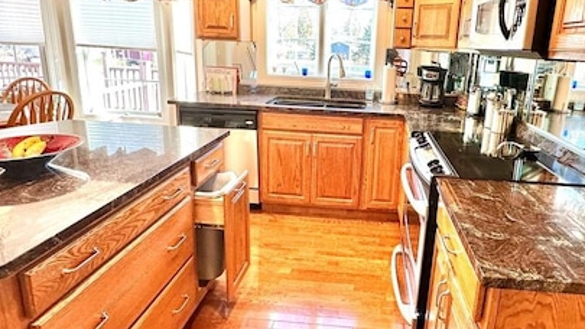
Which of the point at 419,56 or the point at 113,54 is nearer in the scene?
the point at 419,56

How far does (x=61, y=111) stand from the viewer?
334 centimetres

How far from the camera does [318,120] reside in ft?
9.17

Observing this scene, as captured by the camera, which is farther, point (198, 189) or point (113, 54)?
point (113, 54)

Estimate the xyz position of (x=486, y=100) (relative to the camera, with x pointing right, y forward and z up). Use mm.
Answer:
(1353, 2323, 448)

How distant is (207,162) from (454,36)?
1.95 metres

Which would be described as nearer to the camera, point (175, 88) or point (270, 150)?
point (270, 150)

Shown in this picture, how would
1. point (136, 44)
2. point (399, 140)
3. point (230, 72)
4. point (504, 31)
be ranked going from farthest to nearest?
point (136, 44) → point (230, 72) → point (399, 140) → point (504, 31)

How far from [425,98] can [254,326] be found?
2127 millimetres

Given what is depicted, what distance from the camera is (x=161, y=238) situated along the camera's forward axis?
1535mm

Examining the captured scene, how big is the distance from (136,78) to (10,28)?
1219mm

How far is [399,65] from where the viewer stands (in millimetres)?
3018

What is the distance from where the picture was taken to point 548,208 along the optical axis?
1093mm

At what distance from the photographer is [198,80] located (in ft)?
11.1

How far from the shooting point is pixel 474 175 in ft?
4.51

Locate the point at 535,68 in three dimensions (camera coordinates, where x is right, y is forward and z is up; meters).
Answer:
(1.36, 1.81, 0.54)

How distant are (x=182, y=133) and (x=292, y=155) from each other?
1.10 metres

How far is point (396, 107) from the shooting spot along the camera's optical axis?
2875 millimetres

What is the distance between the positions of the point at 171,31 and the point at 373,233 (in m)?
2.89

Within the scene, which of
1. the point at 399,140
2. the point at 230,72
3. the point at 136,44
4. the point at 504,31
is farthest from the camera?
the point at 136,44

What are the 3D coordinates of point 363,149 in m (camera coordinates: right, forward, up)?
(0.57, 2.80, 0.13)

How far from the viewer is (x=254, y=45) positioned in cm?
337

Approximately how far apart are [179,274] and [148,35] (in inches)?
121
